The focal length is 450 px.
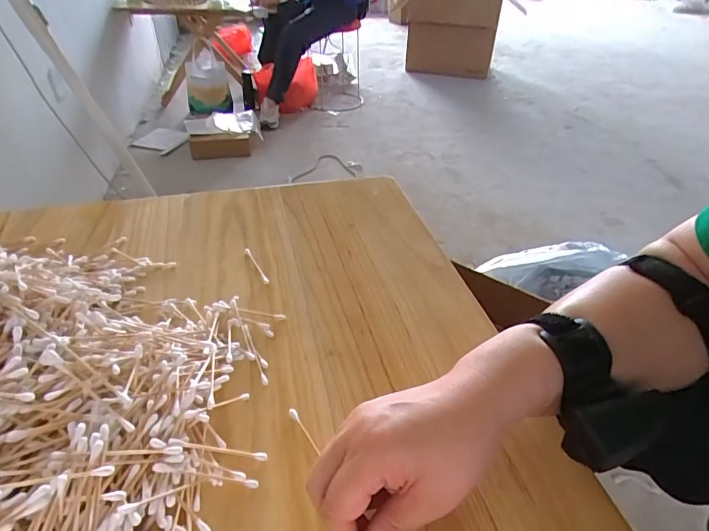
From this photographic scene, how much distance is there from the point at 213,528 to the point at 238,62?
2115 mm

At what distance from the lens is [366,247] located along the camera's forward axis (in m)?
0.543

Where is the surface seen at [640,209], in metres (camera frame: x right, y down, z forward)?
(0.999, -0.197, 1.558)

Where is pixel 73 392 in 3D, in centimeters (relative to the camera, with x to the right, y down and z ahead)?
(-18.4, 8.3, 29.2)

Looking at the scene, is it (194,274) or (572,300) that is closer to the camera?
(572,300)

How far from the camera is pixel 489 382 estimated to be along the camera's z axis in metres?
0.275

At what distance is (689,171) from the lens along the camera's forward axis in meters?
1.796

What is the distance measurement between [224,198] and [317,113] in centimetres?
171.2

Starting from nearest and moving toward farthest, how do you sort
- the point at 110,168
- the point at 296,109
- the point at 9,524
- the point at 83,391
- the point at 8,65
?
the point at 9,524 < the point at 83,391 < the point at 8,65 < the point at 110,168 < the point at 296,109

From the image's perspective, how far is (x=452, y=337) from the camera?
42.8cm

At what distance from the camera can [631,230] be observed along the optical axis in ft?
4.799

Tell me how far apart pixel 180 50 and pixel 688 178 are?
2389mm

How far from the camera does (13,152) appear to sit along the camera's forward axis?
106.3 cm

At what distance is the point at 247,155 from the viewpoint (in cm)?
178.1

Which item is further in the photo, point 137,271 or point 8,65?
point 8,65

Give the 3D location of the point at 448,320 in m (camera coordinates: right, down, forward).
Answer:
(0.094, 0.055, 0.446)

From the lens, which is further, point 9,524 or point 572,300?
point 572,300

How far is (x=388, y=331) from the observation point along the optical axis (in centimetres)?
43.4

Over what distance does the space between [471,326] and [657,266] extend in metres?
0.163

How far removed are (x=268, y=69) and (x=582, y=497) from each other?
6.806 feet

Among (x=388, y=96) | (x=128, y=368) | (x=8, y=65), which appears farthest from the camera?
(x=388, y=96)

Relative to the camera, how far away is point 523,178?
5.793 feet

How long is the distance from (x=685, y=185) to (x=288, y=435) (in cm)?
196.5
